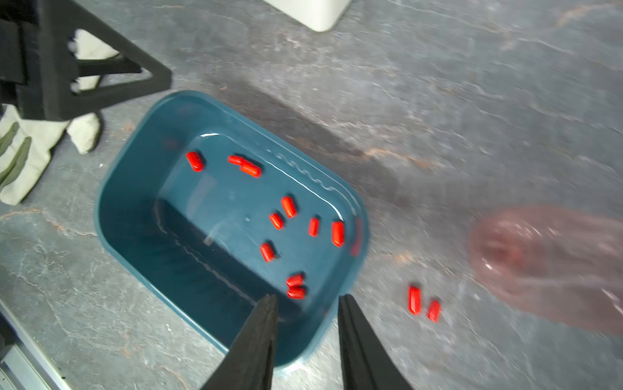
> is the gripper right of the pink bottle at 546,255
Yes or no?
no
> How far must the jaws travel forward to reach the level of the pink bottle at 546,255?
10.6 cm
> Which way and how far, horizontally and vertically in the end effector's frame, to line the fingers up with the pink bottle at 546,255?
right by 23.7 cm, down by 6.4 cm
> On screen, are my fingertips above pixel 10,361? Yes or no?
yes
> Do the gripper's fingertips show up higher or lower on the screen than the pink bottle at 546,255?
lower
